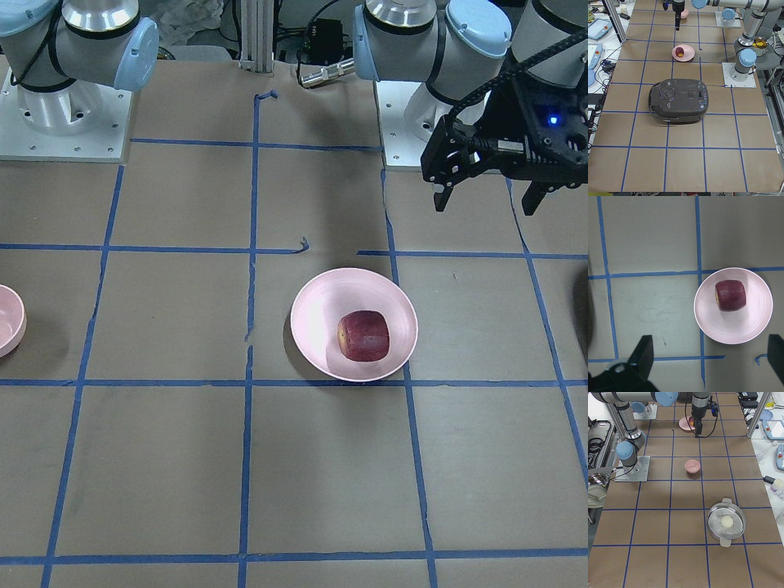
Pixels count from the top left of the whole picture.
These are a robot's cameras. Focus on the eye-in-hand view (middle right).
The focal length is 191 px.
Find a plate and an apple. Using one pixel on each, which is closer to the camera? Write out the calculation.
Plate: pixel (733, 326), depth ≈ 49.9 cm
Apple: pixel (731, 295), depth ≈ 40.4 cm
Compare the depths: 40.4 < 49.9
Closer: apple
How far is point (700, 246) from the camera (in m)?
0.463
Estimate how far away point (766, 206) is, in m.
0.442
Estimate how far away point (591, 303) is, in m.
0.498
